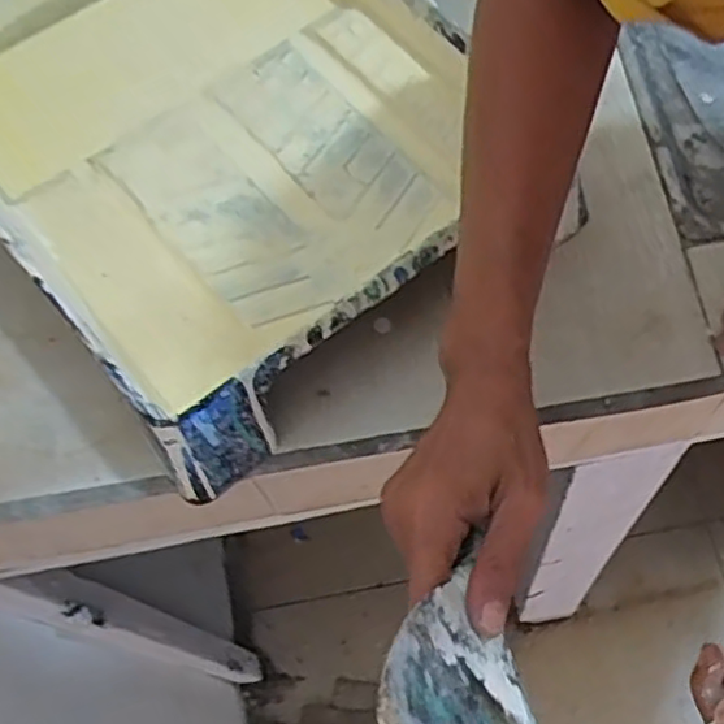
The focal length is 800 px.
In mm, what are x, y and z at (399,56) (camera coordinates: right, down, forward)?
(30, -207, 581)

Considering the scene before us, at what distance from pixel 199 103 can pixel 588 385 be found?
12.33 inches

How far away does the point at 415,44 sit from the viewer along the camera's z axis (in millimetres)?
577

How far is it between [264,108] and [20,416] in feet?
0.822

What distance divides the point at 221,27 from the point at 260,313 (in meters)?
0.360

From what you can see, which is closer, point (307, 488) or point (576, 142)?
point (576, 142)

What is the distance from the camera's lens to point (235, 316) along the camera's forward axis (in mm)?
494

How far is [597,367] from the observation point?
50.0 centimetres

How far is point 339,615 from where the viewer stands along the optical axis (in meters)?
1.379

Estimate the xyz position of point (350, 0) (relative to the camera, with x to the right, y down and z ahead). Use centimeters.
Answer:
(-0.3, -25.9, 62.8)

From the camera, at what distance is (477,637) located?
313 millimetres

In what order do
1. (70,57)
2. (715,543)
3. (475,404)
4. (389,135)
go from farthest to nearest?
(715,543)
(70,57)
(389,135)
(475,404)

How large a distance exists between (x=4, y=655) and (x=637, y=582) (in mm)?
1014

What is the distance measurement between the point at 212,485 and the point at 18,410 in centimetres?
13.3

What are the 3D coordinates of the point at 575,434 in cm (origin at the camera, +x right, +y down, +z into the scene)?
(13.9, 4.7, 50.5)

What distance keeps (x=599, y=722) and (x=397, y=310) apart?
1.047 m

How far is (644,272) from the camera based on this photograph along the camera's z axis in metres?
0.531

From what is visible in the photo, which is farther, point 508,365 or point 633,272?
point 633,272

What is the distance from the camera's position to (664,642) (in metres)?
1.303

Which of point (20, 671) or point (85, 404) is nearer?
point (85, 404)

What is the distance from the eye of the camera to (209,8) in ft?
2.389

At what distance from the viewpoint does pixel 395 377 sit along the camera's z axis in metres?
0.511

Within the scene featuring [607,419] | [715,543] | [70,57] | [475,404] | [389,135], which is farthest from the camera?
[715,543]
